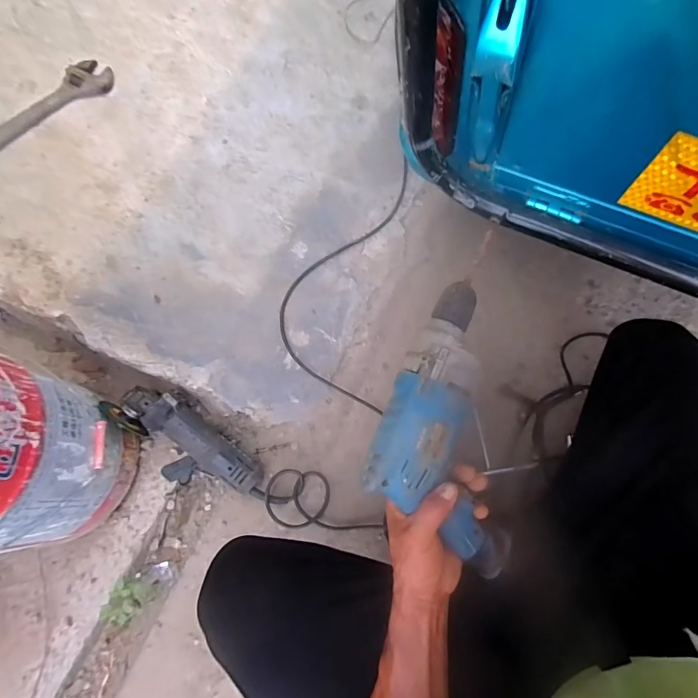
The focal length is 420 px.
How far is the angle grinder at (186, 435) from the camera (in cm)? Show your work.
Endpoints: (133, 387), (264, 499)
Real size ≈ 31.6 cm
Size in the image = √((264 - 133)² + (499 - 387)²) = 172 px
Distance = focal length × real size / size in the image = 420 × 31.6 / 172 = 77.2 cm
